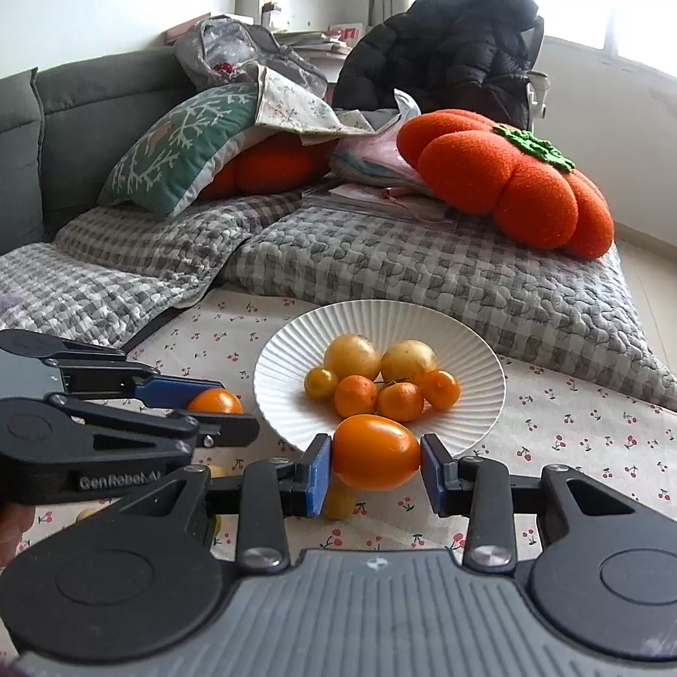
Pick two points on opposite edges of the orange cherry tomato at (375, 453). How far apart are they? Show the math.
True size ≈ 2.8 cm
Opposite edges: (375, 415), (375, 490)
Size in the image = 490 - 415 = 75 px
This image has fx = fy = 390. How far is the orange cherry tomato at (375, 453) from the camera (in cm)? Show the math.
Distance from the camera = focal length · true size / size in the image = 390 · 2.8 / 75 = 14.6 cm
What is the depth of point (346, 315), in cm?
39.5
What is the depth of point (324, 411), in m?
0.320
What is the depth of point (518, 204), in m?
0.435
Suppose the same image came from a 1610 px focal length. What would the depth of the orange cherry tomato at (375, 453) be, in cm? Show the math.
Distance from the camera = focal length · true size / size in the image = 1610 · 2.8 / 75 = 60.1 cm
